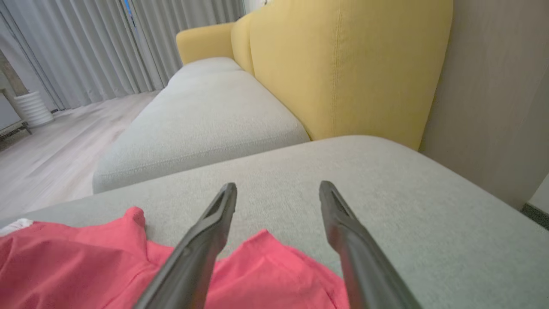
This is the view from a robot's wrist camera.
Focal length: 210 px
Q: What distance is the wall panel seen at (493, 86) from the camera at?
A: The wall panel seen at (493, 86) sits about 1.4 ft away.
Q: Compute the depth of the surface at (138, 47) in camera coordinates.
A: Maybe 9.2 ft.
Q: Which object, the surface at (183, 13) or the surface at (188, 175), has more distance to the camera?
A: It would be the surface at (183, 13).
Q: What distance is the surface at (164, 71) from the camera at?
A: Around 9.9 ft.
Q: So how far away from us is the surface at (289, 141) in this picture?
A: Depth: 1.8 ft.
Q: Find the depth of the surface at (155, 35).
A: The surface at (155, 35) sits about 9.1 ft away.
Q: Determine the distance from the surface at (164, 71) to the wall panel seen at (493, 86).
A: 11.6 ft or so.
